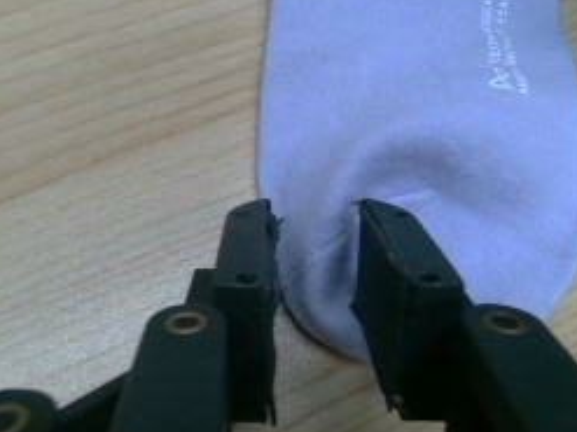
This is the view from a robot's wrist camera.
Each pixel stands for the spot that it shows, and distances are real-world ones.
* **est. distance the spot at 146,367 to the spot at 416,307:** 1.5 inches.
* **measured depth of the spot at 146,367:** 2.4 inches.
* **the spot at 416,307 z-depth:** 2.8 inches.
